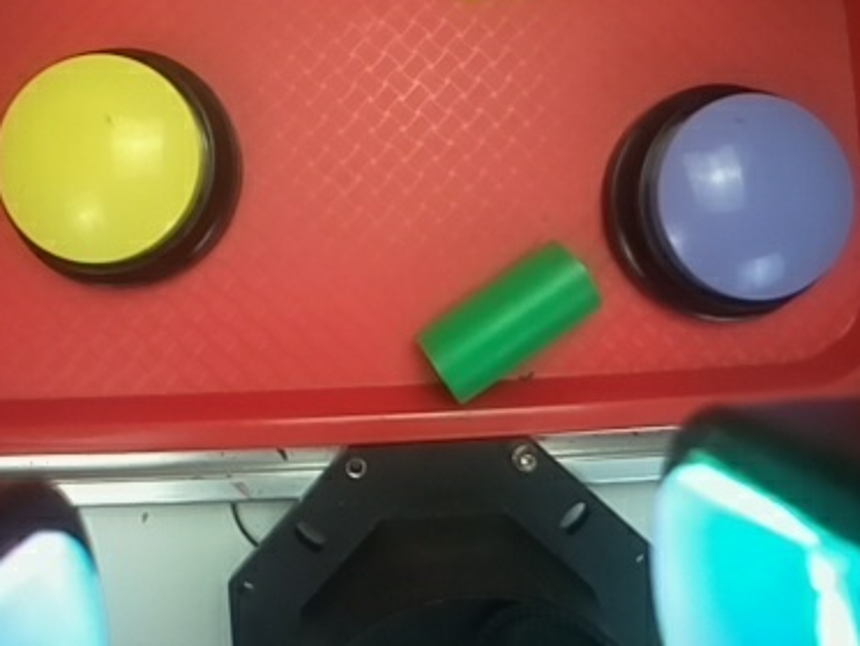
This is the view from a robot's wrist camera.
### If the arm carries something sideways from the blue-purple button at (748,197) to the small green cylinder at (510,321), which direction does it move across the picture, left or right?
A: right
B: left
B

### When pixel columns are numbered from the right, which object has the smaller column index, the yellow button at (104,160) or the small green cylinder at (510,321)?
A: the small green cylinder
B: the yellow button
A

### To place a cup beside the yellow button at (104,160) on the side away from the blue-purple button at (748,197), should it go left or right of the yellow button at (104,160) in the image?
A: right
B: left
B

